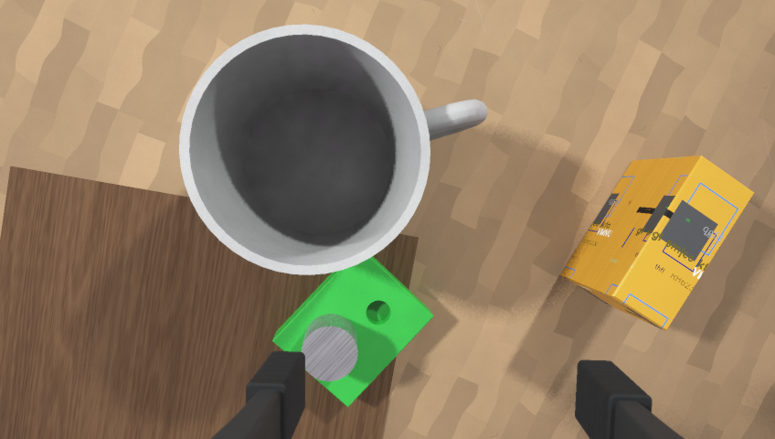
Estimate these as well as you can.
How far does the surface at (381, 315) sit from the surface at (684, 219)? 155 mm.
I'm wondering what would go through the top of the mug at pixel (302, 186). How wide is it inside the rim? 80 mm.
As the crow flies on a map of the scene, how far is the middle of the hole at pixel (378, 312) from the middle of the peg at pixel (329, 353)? 28 mm.
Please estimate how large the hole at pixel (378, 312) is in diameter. 13 mm.
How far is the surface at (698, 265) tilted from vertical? 90°.
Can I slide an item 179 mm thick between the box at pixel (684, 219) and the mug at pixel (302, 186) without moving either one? No.
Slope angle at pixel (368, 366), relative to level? 0°.
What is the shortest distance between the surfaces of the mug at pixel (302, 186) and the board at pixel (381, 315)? 7 mm.
